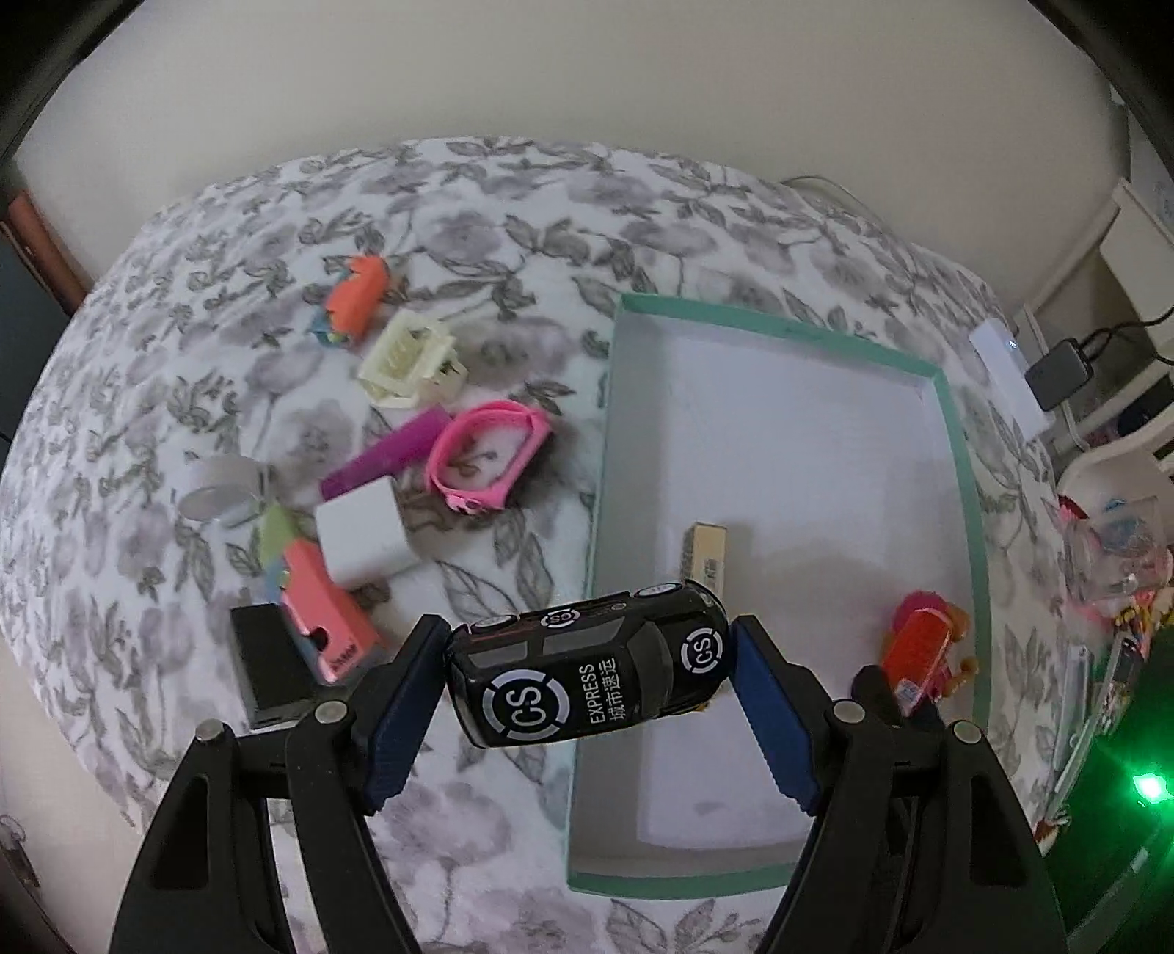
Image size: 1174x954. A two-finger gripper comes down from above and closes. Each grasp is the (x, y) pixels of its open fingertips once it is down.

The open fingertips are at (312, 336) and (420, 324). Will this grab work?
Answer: No

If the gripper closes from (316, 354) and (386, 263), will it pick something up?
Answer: Yes

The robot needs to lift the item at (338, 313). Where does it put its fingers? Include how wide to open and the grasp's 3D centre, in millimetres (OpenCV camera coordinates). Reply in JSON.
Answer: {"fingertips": [[305, 323], [413, 274]], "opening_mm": 84, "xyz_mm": [-157, -143, 259]}

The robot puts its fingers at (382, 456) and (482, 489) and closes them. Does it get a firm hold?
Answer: No

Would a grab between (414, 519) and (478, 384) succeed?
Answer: No

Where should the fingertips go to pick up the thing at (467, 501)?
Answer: [[433, 429], [545, 488]]

